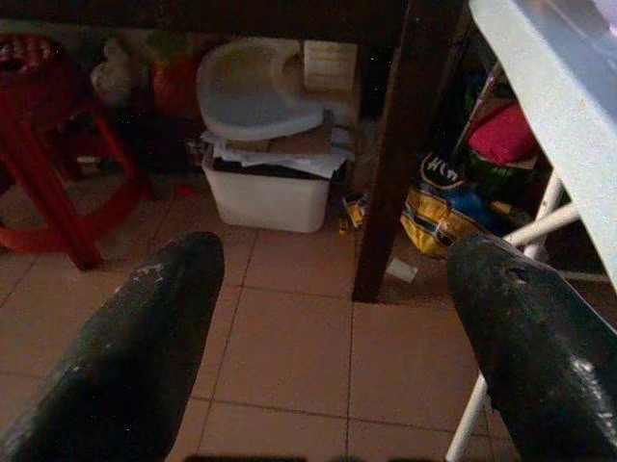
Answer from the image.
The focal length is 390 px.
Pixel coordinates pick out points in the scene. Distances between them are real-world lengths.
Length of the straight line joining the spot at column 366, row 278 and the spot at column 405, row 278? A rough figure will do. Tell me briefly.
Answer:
~156 mm
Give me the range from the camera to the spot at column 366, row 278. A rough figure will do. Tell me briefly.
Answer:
It's roughly 871 mm from the lens.
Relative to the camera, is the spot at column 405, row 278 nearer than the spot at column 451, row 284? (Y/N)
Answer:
N
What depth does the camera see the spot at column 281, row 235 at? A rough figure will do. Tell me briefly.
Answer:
Approximately 1066 mm.
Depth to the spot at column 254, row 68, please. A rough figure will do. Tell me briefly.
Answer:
1056 mm or so.
